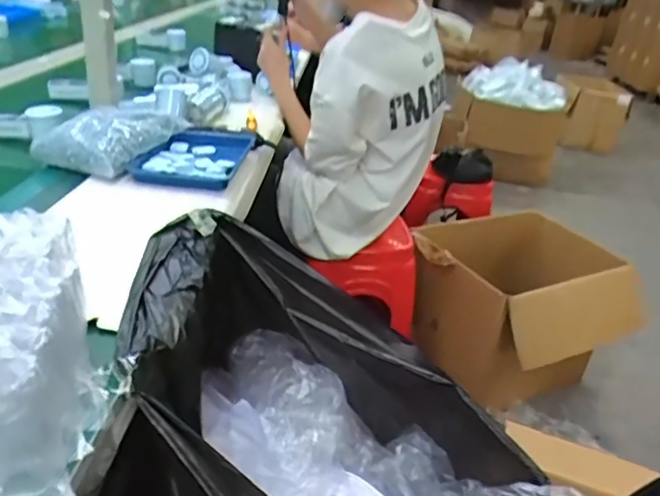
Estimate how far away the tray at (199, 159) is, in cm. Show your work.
Edges: (131, 160), (240, 165)
Real span ≈ 18.5 cm
Span in the image = √((240 − 131)² + (165 − 160)²) = 109 px
Focal length ≈ 570 px
Depth = focal length × real span ÷ span in the image = 570 × 18.5 ÷ 109 = 96.7 cm
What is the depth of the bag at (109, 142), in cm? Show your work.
Edges: (30, 153), (189, 124)
Real span ≈ 26.7 cm
Span in the image = √((189 − 30)² + (153 − 124)²) = 162 px
Depth = focal length × real span ÷ span in the image = 570 × 26.7 ÷ 162 = 93.9 cm
